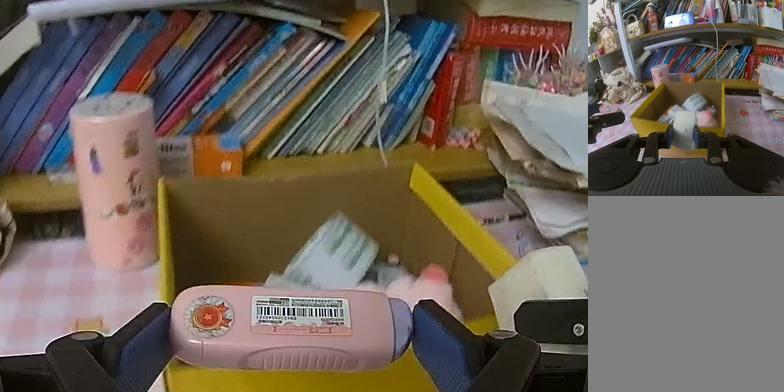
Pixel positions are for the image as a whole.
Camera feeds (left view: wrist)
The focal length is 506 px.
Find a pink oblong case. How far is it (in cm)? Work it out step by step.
Location: (287, 334)
Edges: (171, 324), (411, 332)
Span in the image = √((411 - 171)² + (332 - 324)²) = 240 px
Actual span ≈ 6.8 cm
Distance = focal length · actual span / span in the image = 506 · 6.8 / 240 = 14.3 cm
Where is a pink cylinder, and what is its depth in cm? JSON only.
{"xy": [112, 181], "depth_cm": 44.6}
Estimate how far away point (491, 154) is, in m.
0.670
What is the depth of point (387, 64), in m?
0.643
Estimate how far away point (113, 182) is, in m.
0.447
